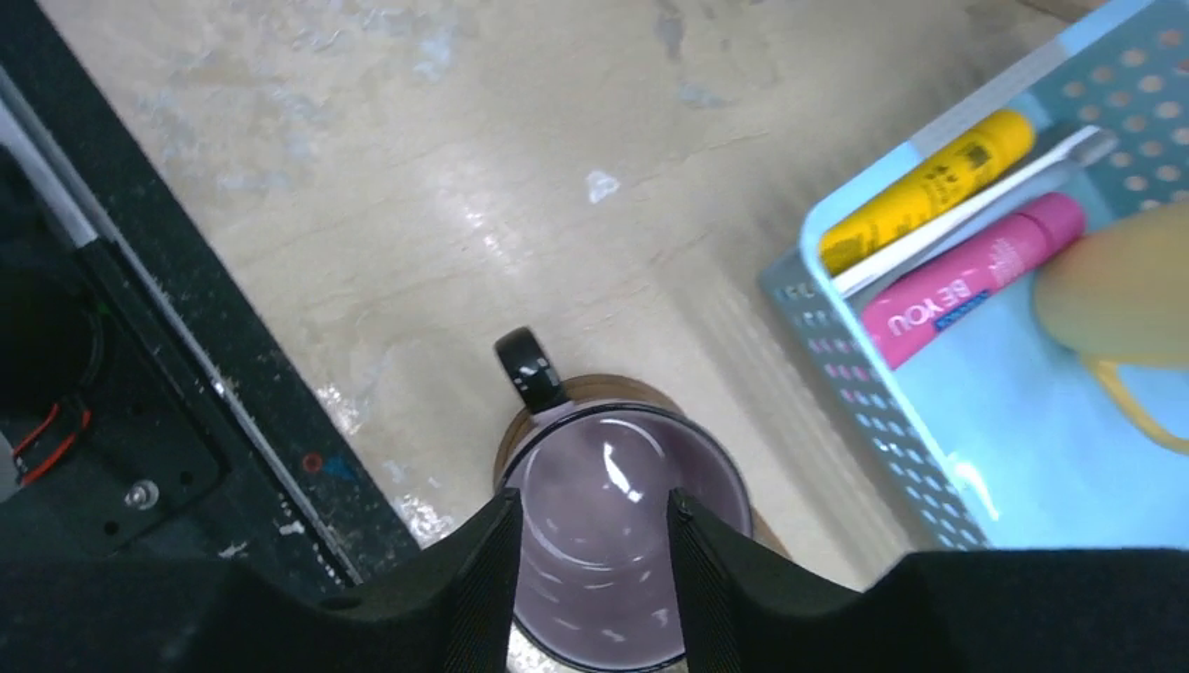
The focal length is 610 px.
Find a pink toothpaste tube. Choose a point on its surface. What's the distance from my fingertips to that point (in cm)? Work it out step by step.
Where the fingertips would meet: pixel (595, 494), depth ≈ 14.6 cm
Pink toothpaste tube: pixel (942, 290), depth ≈ 30.4 cm
Ahead = object depth − fingertip depth = 30.4 − 14.6 = 15.8 cm
Right of the fingertips ≈ 17.2 cm
Down from the fingertips ≈ -6.3 cm
Distance = √(ahead² + right² + down²) = √(15.8² + 17.2² + (-6.3)²) = 24.2 cm
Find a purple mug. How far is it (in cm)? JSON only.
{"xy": [609, 452], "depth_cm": 28.2}
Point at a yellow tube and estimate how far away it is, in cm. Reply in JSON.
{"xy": [993, 146], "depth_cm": 30.1}
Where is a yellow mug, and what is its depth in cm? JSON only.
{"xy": [1112, 286], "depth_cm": 27.4}
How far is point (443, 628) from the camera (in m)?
0.066
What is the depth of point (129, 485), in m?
0.285
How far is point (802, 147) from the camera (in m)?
0.326
